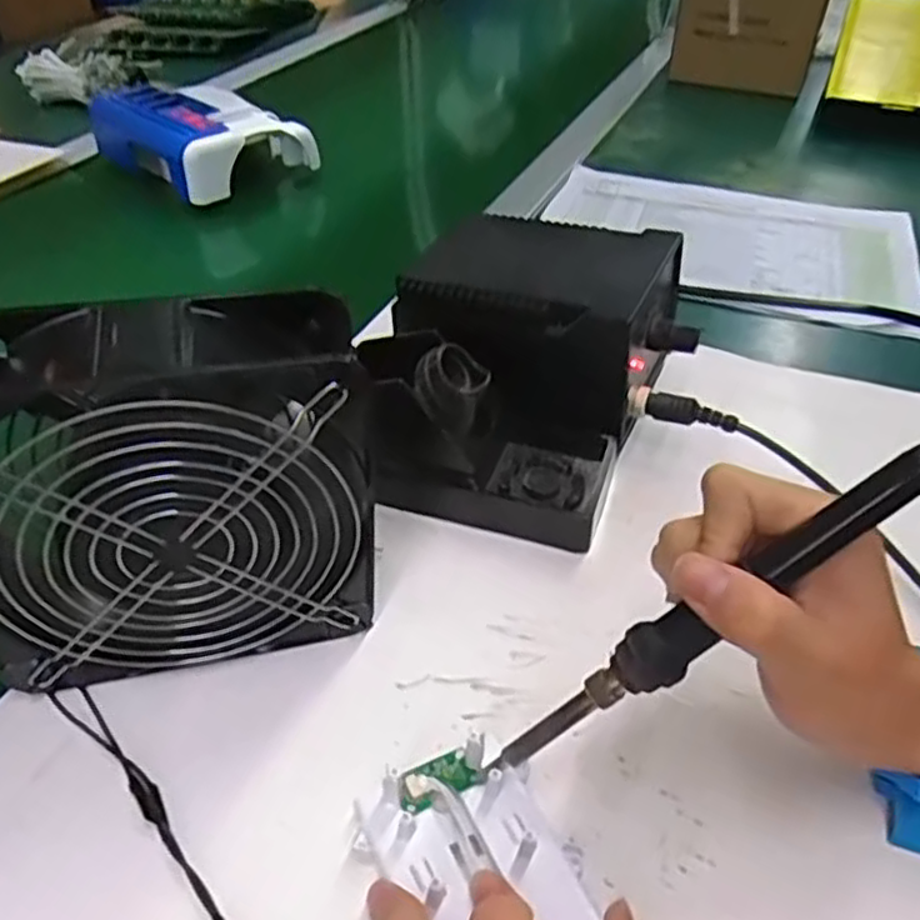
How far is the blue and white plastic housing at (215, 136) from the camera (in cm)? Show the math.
Endpoints: (96, 144), (319, 149)
Actual size ~ 20.4 cm
Size in the image = sqrt((319 - 96)**2 + (149 - 144)**2) = 223 px
Focal length ~ 820 px
Distance = focal length * actual size / size in the image = 820 * 20.4 / 223 = 75.0 cm
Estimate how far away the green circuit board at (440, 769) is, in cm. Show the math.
Endpoints: (399, 797), (480, 758)
Actual size ~ 3.3 cm
Size in the image = sqrt((480 - 399)**2 + (797 - 758)**2) = 90 px
Distance = focal length * actual size / size in the image = 820 * 3.3 / 90 = 30.1 cm
